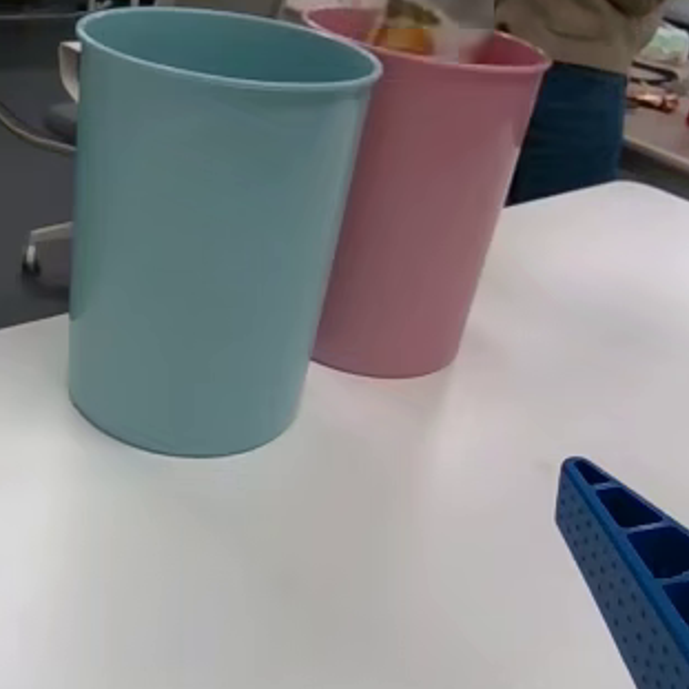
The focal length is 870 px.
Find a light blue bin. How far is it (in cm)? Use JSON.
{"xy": [211, 189], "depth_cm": 37.8}
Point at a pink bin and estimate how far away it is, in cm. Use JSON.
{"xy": [435, 165], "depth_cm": 48.2}
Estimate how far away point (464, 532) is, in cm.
43.3
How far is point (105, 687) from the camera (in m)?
0.323
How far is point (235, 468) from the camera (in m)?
0.449
